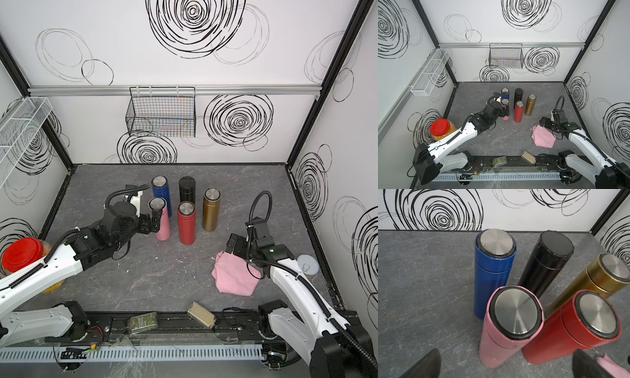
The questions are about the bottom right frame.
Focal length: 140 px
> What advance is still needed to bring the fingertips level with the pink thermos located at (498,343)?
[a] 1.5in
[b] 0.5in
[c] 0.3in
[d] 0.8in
a
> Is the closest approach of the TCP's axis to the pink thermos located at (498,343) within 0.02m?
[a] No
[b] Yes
a
